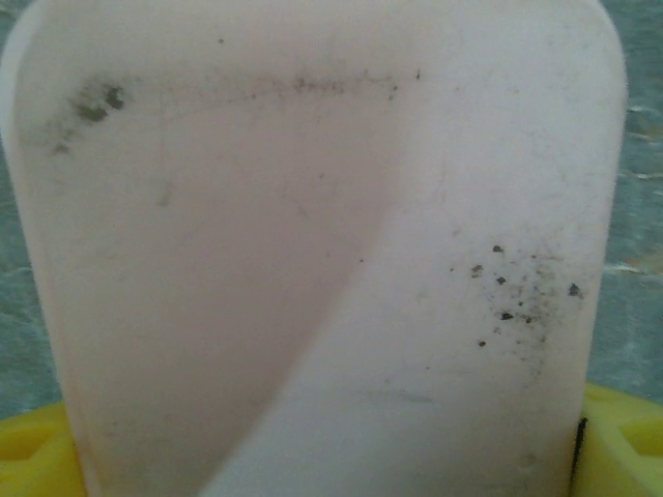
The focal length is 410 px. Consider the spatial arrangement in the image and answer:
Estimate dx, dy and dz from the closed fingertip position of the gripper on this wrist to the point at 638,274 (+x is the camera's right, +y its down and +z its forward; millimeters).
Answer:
(79, -28, 9)

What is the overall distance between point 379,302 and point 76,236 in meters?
0.045

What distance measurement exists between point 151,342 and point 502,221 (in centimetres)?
5.6

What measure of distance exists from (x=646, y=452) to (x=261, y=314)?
0.063 meters

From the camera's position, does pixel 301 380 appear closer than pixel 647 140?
Yes

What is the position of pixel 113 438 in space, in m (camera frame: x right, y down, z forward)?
(-0.034, 0.030, 0.065)

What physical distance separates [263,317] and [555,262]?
0.046 m

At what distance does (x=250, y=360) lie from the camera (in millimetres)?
63

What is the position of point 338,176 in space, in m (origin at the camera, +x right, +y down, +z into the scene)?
(0.002, -0.010, 0.058)

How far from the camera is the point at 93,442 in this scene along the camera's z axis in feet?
0.212

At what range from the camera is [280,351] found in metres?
0.064

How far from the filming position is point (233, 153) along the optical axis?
0.184 ft

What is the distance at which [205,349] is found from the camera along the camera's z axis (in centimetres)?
6.2

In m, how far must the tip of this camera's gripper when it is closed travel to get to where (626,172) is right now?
0.087

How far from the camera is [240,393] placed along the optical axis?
6.5 centimetres

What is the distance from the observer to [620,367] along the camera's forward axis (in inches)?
4.33

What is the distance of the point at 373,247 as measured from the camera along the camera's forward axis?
60mm

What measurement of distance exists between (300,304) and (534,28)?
51 mm

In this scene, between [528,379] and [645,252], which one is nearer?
[528,379]

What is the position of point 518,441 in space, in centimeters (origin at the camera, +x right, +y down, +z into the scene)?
(3.3, 3.3, 6.9)

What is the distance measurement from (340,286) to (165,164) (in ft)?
0.100

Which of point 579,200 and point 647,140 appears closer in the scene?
point 579,200

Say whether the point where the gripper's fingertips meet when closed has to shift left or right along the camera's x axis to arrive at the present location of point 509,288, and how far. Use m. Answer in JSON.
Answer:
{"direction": "right", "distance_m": 0.027}

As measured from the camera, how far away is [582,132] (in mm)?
58
